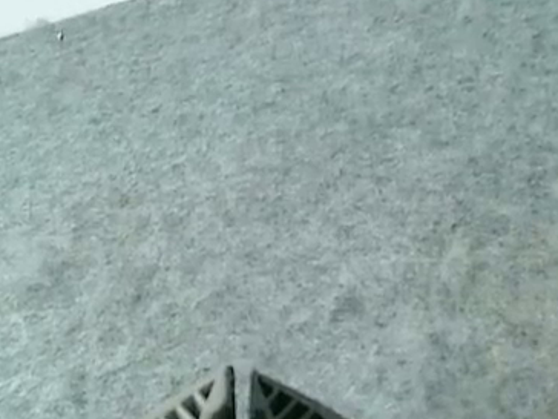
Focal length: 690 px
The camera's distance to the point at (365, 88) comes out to 29 centimetres.
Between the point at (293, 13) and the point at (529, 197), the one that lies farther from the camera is the point at (293, 13).
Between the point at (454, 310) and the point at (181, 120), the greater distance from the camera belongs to the point at (181, 120).
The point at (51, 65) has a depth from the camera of 40 centimetres.
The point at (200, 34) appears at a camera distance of 36 centimetres.
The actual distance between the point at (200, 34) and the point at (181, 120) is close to 6 centimetres.
